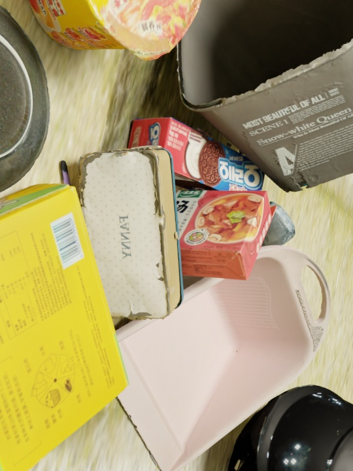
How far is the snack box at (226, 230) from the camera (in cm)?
66.7
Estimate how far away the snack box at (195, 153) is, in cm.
71.5
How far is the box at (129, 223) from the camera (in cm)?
59.9
